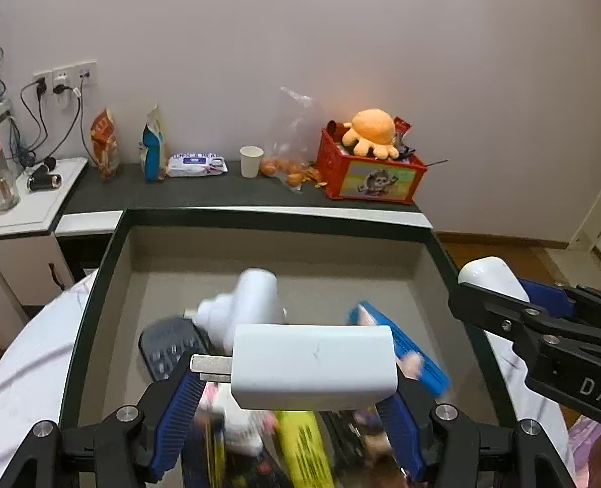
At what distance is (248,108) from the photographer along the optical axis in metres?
0.94

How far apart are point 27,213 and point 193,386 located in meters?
0.94

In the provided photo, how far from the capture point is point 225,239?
25.8cm

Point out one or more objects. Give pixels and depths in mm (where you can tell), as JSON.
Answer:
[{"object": "charger-like bottle", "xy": [248, 303], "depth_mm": 187}, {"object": "white wipes pack", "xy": [196, 163], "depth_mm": 948}, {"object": "yellow bar", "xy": [310, 469], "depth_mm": 149}, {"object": "bed", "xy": [14, 393]}, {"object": "box", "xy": [100, 293], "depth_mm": 174}, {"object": "dark shelf", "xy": [190, 195], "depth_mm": 865}]

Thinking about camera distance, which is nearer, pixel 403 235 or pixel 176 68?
pixel 403 235

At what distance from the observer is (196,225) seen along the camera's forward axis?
24.6 cm

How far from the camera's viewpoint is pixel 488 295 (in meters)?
0.12

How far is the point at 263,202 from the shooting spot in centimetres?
90.4

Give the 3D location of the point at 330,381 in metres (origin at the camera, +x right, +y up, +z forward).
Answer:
(0.009, -0.039, 0.082)

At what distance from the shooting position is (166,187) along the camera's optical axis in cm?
87.3

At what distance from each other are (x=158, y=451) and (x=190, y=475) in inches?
3.50

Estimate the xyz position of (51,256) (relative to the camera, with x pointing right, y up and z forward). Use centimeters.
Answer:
(-71.8, -1.9, 68.6)

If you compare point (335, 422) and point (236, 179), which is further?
point (236, 179)

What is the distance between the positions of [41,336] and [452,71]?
4.451ft

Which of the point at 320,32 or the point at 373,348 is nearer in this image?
the point at 373,348

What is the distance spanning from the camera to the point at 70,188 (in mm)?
753

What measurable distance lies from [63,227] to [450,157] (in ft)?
4.89

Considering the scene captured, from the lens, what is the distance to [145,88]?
2.637ft
